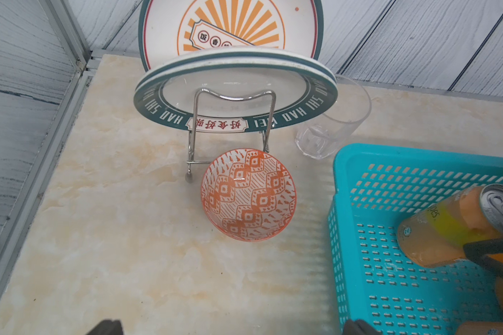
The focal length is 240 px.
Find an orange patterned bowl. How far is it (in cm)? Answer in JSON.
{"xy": [246, 186], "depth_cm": 33.3}
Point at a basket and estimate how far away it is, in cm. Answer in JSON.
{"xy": [415, 302], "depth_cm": 29.9}
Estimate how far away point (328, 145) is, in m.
0.35
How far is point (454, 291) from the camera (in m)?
0.31
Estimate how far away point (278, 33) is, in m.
0.27
